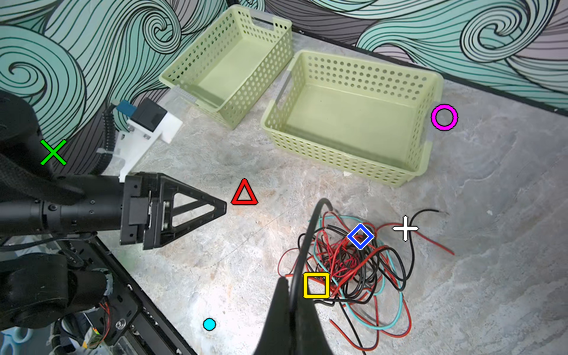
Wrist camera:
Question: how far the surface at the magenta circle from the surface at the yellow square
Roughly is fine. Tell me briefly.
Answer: approx 17 inches

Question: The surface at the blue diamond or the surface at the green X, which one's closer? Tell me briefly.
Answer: The surface at the blue diamond is closer to the camera.

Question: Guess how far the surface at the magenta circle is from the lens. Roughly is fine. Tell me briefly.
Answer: 17 inches.

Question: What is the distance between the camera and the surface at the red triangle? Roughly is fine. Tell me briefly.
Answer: Its depth is about 17 inches.

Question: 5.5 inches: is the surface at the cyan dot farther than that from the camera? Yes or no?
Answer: Yes.

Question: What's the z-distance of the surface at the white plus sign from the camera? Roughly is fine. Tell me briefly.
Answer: Around 14 inches.

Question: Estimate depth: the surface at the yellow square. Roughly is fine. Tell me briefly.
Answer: Roughly 14 inches.

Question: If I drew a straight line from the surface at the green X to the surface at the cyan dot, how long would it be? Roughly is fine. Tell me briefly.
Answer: Roughly 20 inches in a straight line.

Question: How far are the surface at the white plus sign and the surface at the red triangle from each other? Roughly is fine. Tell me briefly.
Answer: approx 13 inches

